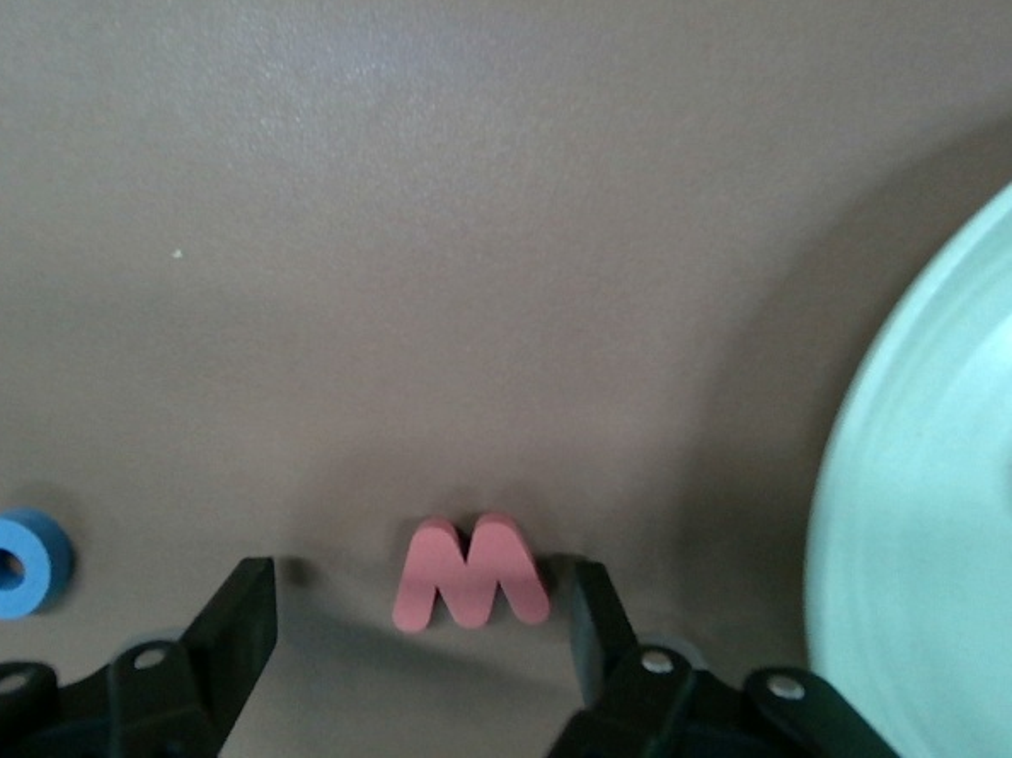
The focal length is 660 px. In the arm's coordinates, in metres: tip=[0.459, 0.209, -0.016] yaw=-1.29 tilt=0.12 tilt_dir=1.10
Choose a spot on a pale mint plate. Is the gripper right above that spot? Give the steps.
Pale mint plate: pixel (912, 515)
Spot straight below the gripper: (427, 591)
Error right in the picture ≈ 0.107 m
Error up in the picture ≈ 0.024 m
Picture right, in the arm's axes = (cos(yaw), sin(yaw)) = (cos(-1.29), sin(-1.29)) = (0.277, -0.961)
Picture up, in the arm's axes = (-sin(yaw), cos(yaw)) = (0.961, 0.277)
Move = error right × picture right + error up × picture up = 0.107 × (0.277, -0.961) + 0.024 × (0.961, 0.277) = (0.053, -0.096) m
Goal = tip + move = (0.459, 0.209) + (0.053, -0.096) = (0.512, 0.113) m
Length of the move = √(0.053² + (-0.096)²) = 0.110 m
Lined up (within 0.02 m)? 0.110 ≥ 0.02, so no
